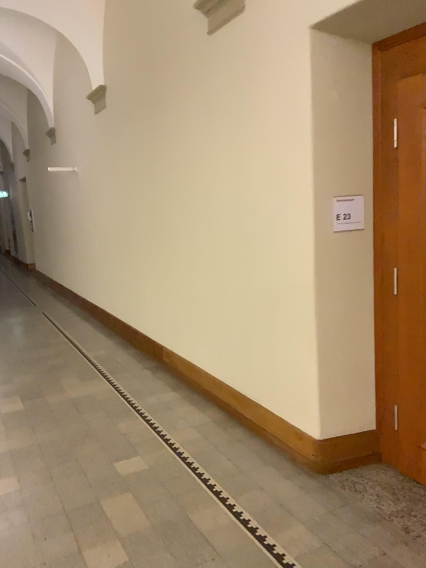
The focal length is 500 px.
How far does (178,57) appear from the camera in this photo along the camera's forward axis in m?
4.38

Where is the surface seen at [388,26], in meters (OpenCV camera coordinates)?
(0.95, -1.39, 2.70)

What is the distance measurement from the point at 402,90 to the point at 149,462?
2.82 m

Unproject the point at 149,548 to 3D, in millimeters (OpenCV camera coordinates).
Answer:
(-324, 1353, 2619)

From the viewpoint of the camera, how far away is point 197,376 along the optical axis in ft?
15.4

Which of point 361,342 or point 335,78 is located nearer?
point 335,78

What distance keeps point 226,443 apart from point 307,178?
197 centimetres

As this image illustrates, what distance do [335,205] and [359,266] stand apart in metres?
0.43

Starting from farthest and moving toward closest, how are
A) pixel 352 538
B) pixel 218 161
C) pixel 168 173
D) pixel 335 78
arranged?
pixel 168 173 → pixel 218 161 → pixel 335 78 → pixel 352 538

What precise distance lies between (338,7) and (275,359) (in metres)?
2.20

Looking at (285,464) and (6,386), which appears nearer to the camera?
(285,464)

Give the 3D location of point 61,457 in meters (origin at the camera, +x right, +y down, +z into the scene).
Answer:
(-1.07, 1.22, 3.59)

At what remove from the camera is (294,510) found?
2877 mm

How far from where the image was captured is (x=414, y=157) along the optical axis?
2.79 m

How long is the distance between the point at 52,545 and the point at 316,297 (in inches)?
78.7

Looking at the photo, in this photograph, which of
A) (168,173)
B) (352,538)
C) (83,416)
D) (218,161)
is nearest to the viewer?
(352,538)

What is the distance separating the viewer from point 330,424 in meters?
3.23

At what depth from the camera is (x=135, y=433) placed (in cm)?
390

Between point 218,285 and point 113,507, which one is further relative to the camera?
point 218,285

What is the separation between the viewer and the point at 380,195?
3.05 m

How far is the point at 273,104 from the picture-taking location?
10.5 feet

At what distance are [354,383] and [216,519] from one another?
1203 millimetres

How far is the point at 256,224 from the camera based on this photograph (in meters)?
3.56
